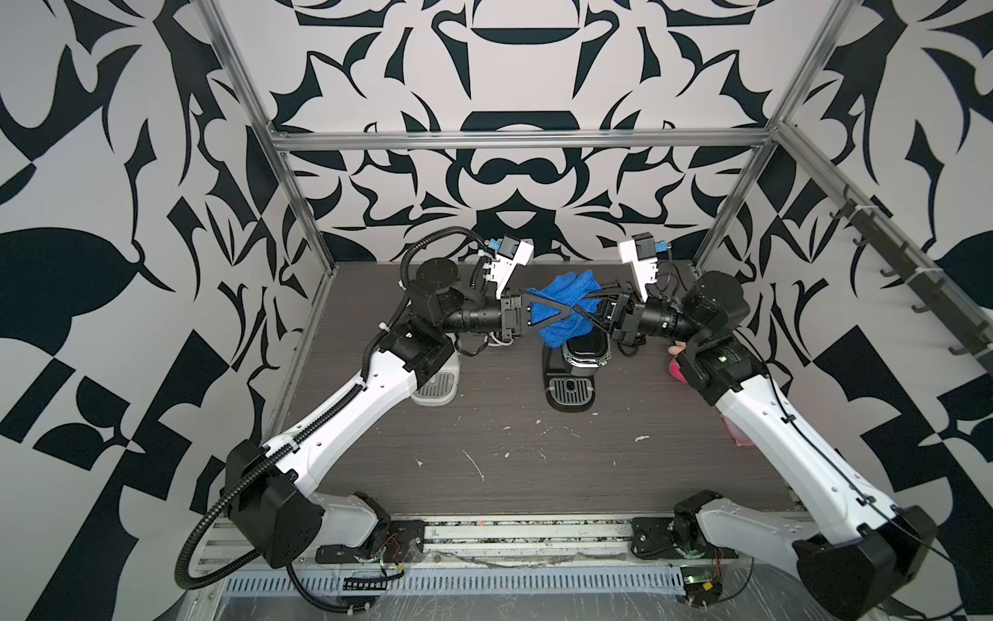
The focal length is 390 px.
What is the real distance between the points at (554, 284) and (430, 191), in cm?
63.0
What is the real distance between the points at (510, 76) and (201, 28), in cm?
59.9
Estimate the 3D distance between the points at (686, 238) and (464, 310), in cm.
91.5
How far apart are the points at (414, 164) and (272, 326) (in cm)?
54.9
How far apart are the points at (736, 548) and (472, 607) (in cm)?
44.7
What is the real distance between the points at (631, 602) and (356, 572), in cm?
50.2
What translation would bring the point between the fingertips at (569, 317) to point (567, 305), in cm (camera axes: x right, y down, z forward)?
-0.5, -1.9, -1.3
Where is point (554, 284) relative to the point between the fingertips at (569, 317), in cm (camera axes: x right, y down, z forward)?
-2.4, -4.9, -1.4
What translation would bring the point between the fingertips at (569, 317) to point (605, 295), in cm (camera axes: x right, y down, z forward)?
4.4, -3.2, -3.7
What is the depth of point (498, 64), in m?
0.825
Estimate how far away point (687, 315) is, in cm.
52.5
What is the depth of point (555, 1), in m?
0.741
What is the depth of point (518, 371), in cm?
98.4
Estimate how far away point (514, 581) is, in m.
0.716
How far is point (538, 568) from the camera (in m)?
0.726
